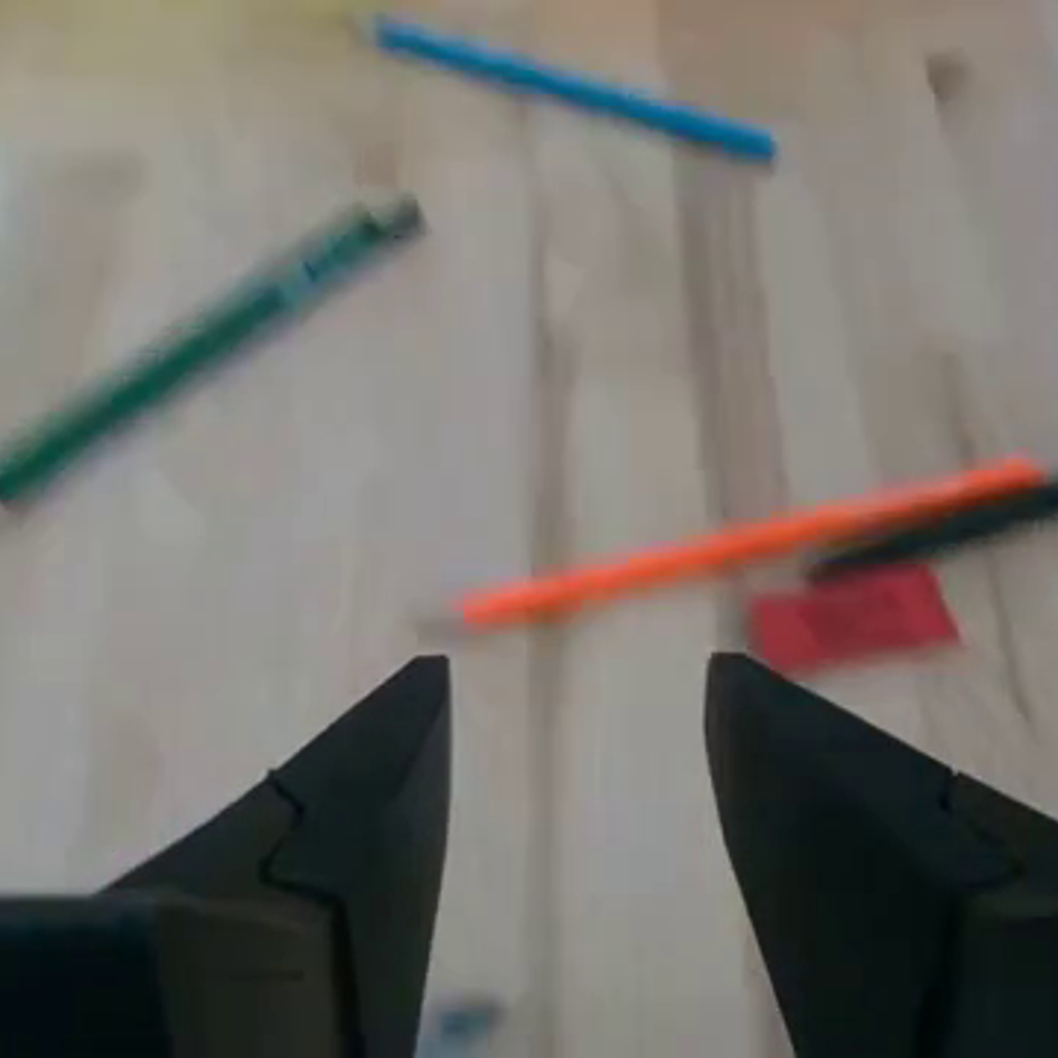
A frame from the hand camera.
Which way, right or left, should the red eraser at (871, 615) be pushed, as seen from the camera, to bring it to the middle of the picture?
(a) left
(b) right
a
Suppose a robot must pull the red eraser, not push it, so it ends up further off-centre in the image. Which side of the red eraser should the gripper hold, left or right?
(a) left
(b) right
b
